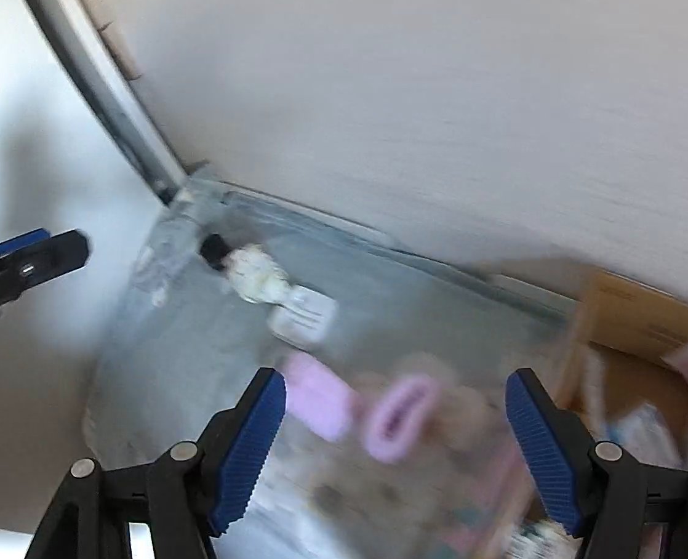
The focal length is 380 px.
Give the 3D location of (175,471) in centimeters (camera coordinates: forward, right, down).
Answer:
(6.9, -3.8, 4.1)

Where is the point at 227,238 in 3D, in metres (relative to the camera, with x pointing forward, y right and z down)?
(0.439, -0.141, -0.048)

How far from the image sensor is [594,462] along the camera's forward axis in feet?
0.204

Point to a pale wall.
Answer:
(454, 72)

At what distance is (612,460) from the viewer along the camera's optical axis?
0.061 m

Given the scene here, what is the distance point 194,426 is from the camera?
1.140 feet

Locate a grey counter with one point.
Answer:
(196, 349)

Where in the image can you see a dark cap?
(215, 250)

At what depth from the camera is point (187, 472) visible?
69 mm

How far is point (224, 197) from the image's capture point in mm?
467

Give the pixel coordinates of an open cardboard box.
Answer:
[632,343]

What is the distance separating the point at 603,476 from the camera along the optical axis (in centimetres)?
5.8

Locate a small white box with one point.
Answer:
(303,318)

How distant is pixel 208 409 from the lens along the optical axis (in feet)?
1.167

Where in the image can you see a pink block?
(316, 398)

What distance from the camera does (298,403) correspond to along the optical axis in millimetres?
318
